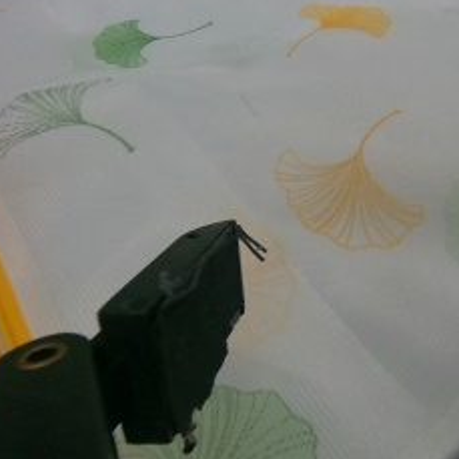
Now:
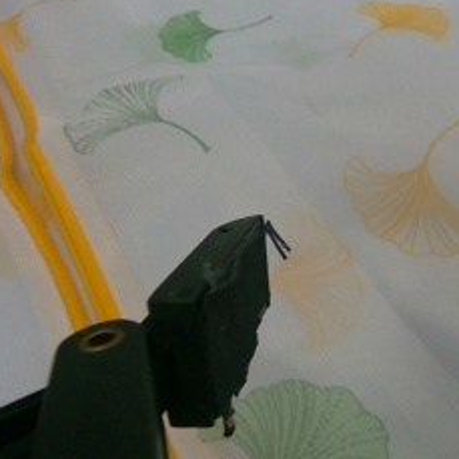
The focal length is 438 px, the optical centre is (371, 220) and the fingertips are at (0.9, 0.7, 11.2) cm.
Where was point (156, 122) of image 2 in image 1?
[78, 125]
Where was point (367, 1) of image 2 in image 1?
[309, 4]
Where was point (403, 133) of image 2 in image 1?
[339, 125]
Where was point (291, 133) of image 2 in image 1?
[223, 130]
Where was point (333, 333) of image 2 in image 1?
[261, 333]
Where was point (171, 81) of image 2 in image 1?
[97, 83]
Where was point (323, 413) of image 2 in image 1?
[247, 420]
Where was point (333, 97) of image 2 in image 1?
[269, 94]
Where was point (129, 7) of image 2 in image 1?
[62, 17]
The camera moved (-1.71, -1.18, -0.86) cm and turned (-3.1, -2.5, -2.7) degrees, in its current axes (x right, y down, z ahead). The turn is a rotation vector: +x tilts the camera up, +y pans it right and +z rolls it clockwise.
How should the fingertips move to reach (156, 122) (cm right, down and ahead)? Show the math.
In image 1: (78, 125)
Lens distortion: small
With the camera's turn undone = (78, 125) rotated by (3.1, 2.5, 2.7) degrees = (106, 90)
Disparity in x = 106 − 156 = -50 px
Pixels from centre = 106 − 371 = -265 px
Depth = (focal length × move right − pixels from centre × move ahead) ÷ disparity = (438 × (-1.71) − (-265) × (-0.86)) ÷ (-50) = (-748.98 − 227.9) ÷ (-50) = -976.88 ÷ (-50) = 19.5 cm
Right of the camera = (x − centre x) × depth ÷ focal length = (156 − 371) × 19.5 ÷ 438 = -9.6 cm
Down from the camera = (y − centre y) × depth ÷ focal length = (122 − 220) × 19.5 ÷ 438 = -4.4 cm
Offset = (right, down, depth) − fingertips = (-9.6, -4.4, 19.5) − (0.9, 0.7, 11.2) = (-10.5, -5.1, 8.3) cm
Between the fingers? no
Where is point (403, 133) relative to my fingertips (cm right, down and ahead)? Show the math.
In image 1: (339, 125)
Lens distortion: small
With the camera's turn undone = (339, 125) rotated by (3.1, 2.5, 2.7) degrees = (363, 99)
Disparity in x = 363 − 403 = -40 px
Pixels from centre = 363 − 371 = -8 px
Depth = (focal length × move right − pixels from centre × move ahead) ÷ disparity = (438 × (-1.71) − (-8) × (-0.86)) ÷ (-40) = (-748.98 − 6.88) ÷ (-40) = -755.86 ÷ (-40) = 18.9 cm
Right of the camera = (x − centre x) × depth ÷ focal length = (403 − 371) × 18.9 ÷ 438 = 1.4 cm
Down from the camera = (y − centre y) × depth ÷ focal length = (133 − 220) × 18.9 ÷ 438 = -3.8 cm
Offset = (right, down, depth) − fingertips = (1.4, -3.8, 18.9) − (0.9, 0.7, 11.2) = (0.5, -4.5, 7.7) cm
Between the fingers? no
